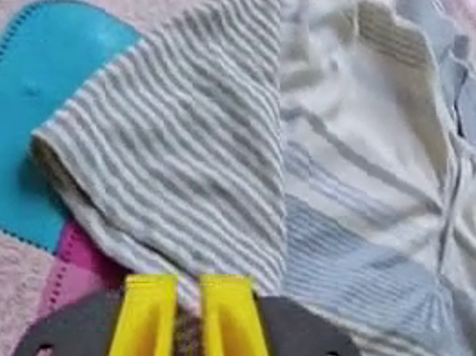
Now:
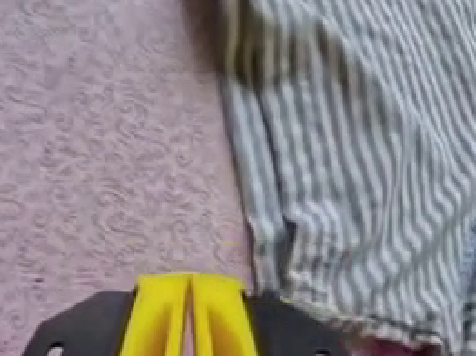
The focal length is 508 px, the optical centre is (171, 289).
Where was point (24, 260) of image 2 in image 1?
out of view
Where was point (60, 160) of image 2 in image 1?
out of view
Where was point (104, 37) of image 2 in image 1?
out of view
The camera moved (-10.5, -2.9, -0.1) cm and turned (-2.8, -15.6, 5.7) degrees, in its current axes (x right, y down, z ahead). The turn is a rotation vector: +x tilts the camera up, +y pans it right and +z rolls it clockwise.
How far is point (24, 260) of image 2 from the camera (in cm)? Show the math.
Same point in image 1: out of view, so can't triangulate
Depth: about 20.9 cm
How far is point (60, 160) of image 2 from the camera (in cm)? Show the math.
Same point in image 1: out of view, so can't triangulate
Depth: about 21.2 cm
